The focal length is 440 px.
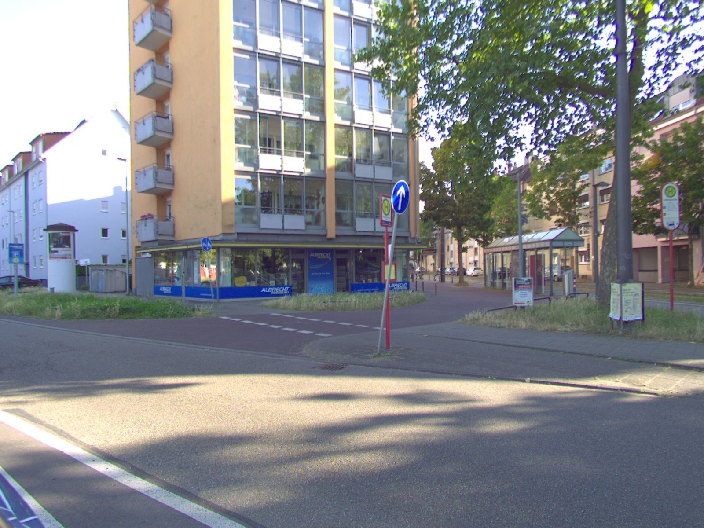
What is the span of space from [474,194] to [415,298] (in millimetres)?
13458

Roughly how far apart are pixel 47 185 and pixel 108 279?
1793 cm

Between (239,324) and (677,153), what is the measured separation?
2900cm

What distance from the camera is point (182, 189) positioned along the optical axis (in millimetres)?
23174

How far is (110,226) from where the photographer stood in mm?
45710

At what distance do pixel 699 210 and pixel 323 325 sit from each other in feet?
86.7

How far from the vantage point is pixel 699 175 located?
89.7ft

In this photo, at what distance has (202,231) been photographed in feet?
71.6

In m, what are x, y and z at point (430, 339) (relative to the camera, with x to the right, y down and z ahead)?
(1.84, 1.71, 10.35)

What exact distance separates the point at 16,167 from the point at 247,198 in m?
46.5

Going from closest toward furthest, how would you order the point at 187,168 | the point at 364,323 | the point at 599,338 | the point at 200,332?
the point at 599,338
the point at 200,332
the point at 364,323
the point at 187,168

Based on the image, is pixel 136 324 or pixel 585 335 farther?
pixel 136 324

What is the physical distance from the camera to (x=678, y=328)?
10.1m

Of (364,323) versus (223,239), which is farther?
(223,239)

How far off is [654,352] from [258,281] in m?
18.1

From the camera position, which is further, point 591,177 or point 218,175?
point 591,177

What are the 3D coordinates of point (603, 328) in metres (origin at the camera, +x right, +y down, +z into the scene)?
(6.18, 1.54, 10.97)

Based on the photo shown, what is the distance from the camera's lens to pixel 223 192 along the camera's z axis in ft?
64.2

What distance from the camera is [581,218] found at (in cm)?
4520

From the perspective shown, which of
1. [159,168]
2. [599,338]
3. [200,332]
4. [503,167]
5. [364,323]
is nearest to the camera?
[599,338]

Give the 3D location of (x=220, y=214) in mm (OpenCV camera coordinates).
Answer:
(-5898, -2174, 19515)

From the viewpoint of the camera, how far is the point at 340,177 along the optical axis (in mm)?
22355

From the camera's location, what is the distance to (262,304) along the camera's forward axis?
1893cm
